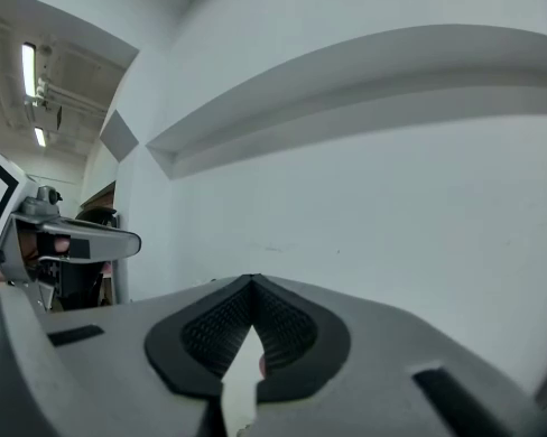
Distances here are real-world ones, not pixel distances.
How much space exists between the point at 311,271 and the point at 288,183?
246mm

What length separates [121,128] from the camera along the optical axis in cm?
54.6

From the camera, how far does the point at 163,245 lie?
71.3cm

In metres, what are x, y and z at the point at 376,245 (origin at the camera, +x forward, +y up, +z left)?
(0.371, -0.067, -0.236)

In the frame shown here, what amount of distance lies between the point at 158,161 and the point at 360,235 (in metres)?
0.880

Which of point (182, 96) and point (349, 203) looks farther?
point (182, 96)

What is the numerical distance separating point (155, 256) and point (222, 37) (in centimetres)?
98.0

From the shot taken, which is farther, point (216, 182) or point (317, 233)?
point (216, 182)

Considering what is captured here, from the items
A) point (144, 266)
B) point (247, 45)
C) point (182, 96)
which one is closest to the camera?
point (247, 45)

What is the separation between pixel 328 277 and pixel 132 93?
1.106m

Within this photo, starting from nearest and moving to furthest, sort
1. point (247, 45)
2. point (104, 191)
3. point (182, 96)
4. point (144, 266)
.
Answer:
point (247, 45) → point (182, 96) → point (144, 266) → point (104, 191)

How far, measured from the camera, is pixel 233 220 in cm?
55.4

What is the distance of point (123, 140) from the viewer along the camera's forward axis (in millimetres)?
603

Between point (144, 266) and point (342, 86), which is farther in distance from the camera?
point (144, 266)

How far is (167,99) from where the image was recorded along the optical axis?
54.2 centimetres

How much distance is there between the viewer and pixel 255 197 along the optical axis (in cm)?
52.0

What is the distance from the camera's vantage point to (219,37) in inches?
16.05

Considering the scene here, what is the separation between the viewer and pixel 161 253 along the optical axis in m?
0.707

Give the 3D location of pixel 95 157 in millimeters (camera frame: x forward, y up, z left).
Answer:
(1734, 893, 2847)

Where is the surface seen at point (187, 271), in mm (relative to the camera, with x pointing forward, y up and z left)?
(657, -235, 355)

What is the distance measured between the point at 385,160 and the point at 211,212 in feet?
1.868

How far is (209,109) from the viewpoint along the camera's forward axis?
0.447 m

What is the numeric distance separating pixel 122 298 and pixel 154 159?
704 mm
